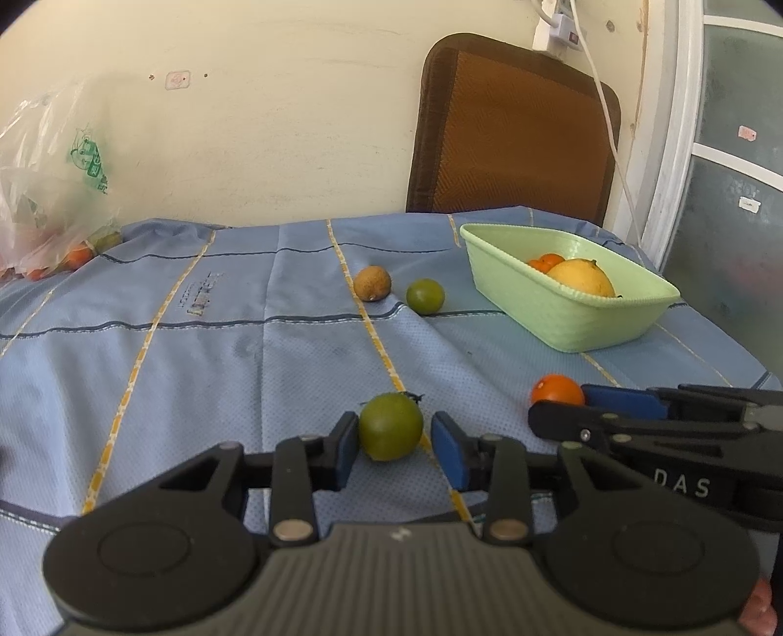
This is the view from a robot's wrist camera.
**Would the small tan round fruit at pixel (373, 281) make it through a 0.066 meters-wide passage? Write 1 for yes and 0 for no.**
1

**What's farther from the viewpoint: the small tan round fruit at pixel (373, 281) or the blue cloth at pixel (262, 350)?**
small tan round fruit

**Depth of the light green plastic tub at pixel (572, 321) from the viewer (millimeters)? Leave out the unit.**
228

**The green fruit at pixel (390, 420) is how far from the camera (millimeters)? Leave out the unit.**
138

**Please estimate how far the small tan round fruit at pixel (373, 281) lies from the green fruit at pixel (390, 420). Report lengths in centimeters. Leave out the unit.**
15.4

